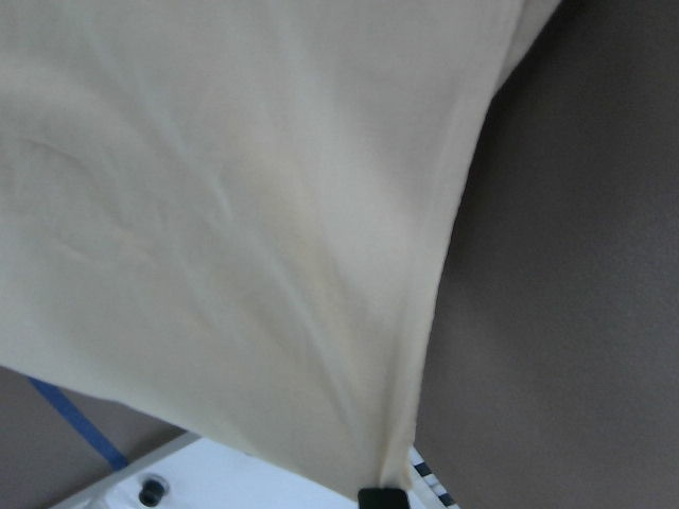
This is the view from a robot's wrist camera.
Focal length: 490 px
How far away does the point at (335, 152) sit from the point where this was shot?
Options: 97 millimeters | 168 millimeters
168 millimeters
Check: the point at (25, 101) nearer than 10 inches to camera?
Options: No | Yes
Yes
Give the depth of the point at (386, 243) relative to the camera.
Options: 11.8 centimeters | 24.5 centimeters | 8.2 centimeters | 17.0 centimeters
17.0 centimeters
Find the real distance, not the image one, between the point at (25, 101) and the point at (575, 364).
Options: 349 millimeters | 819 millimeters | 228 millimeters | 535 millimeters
228 millimeters
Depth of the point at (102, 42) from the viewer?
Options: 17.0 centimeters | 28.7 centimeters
17.0 centimeters
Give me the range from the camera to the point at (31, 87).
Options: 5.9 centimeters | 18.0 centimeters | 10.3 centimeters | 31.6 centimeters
18.0 centimeters
